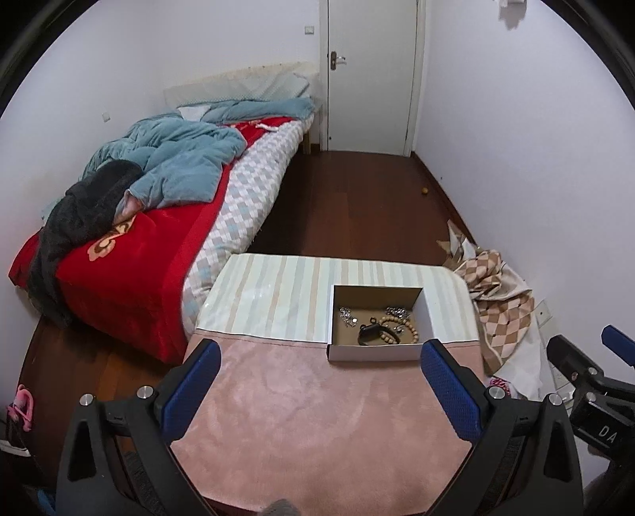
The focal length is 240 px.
Q1. How far does the open cardboard box seen at [375, 353] lie from the point of view of this shot?
A1. about 37.6 centimetres

Q2. What's the range from the camera to the bed seen at [159, 222]?
A2. about 60.9 centimetres

Q3. Camera-to-table seen at [318, 429] range?
A3. about 32.7 centimetres

Q4. distance from camera to pixel [397, 79]?
A4. about 164.7 centimetres

Q5. How far is the open cardboard box seen at [375, 353] located from the table seen at [318, 429]?
A5. about 15.8 centimetres

Q6. Depth to pixel [497, 301], please.
A6. about 74.8 centimetres

Q7. Distance of pixel [344, 141] from the lens?
A7. about 220.2 centimetres

